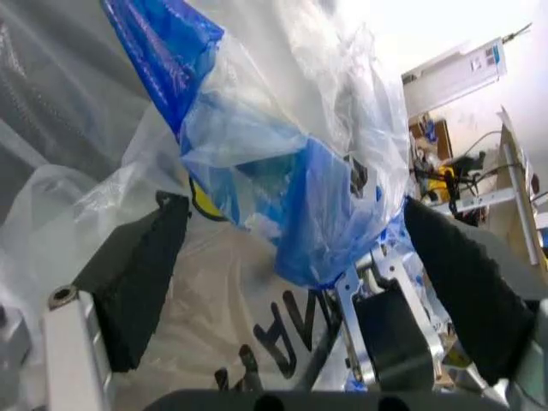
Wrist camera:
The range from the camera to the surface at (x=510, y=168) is 134 cm.
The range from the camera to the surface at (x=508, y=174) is 135 cm.
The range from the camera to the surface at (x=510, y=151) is 133 cm.
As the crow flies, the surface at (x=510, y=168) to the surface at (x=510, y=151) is 6 cm.
